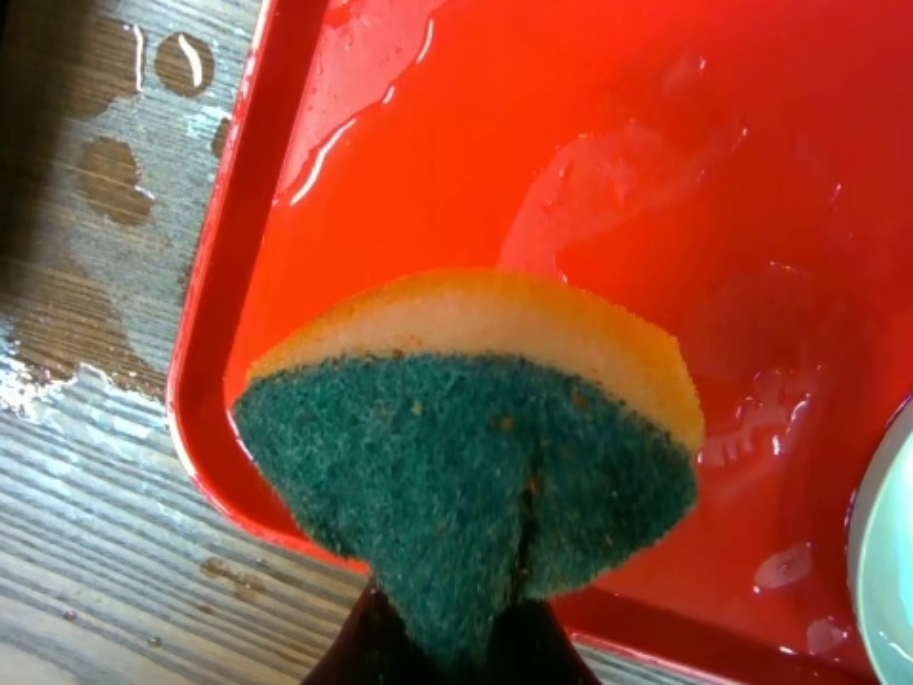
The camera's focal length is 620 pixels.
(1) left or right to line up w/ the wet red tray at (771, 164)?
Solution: right
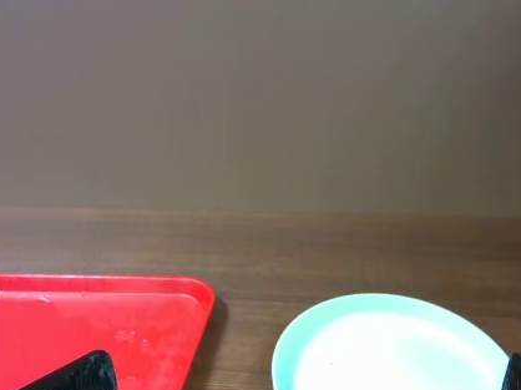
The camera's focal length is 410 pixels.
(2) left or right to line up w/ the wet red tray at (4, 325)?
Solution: left
